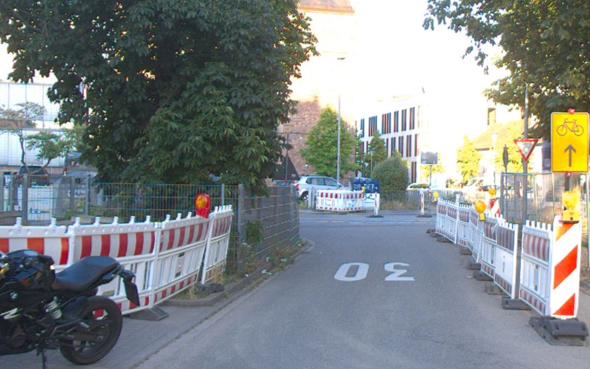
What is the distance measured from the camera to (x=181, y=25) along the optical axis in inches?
697

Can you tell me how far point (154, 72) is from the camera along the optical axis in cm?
1843

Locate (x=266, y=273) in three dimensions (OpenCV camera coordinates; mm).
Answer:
(-509, 1544, 17002)

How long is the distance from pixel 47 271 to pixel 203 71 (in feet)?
29.6

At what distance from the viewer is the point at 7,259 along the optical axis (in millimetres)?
7566

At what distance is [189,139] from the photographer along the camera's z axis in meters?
15.6

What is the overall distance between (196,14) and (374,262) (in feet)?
22.0

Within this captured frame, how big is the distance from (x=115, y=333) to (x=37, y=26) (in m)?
10.9

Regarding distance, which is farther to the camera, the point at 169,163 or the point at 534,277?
the point at 169,163

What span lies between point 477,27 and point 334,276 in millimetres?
4999

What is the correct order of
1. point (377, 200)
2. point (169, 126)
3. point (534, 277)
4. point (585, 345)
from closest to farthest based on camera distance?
point (585, 345)
point (534, 277)
point (169, 126)
point (377, 200)

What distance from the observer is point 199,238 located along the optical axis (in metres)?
12.9

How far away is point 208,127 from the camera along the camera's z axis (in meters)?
15.9

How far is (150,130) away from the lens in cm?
1696

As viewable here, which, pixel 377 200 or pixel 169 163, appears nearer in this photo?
pixel 169 163

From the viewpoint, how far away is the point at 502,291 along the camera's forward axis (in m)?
14.2

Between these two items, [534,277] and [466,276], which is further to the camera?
[466,276]

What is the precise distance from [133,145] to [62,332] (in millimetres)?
10955

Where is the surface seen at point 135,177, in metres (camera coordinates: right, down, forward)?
(-2.73, -0.12, 16.42)

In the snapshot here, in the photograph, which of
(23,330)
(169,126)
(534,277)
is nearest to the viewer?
(23,330)

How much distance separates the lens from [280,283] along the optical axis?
51.1 ft

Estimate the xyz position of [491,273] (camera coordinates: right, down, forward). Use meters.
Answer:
(3.44, 1.49, 16.06)

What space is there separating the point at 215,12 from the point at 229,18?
0.78ft
